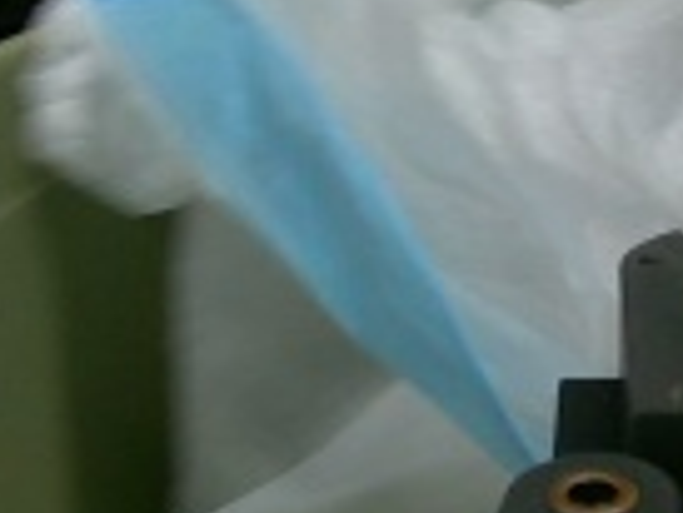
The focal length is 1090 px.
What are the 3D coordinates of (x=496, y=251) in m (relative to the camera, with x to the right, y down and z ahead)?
(0.019, -0.001, 0.131)

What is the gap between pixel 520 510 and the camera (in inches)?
2.65

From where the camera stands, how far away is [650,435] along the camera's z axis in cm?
7.6

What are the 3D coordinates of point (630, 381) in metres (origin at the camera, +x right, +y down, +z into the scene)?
(0.022, 0.010, 0.080)

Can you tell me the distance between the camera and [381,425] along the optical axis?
0.153 metres

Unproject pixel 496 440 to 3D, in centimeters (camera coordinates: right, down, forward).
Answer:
(1.8, 2.1, 12.3)

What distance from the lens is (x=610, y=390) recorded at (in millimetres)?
88

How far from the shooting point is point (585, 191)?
13.1cm

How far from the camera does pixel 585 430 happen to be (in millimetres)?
85

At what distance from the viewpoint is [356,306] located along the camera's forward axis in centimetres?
13.3

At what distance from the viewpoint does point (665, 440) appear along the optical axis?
0.076 m

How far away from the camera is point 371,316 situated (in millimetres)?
132
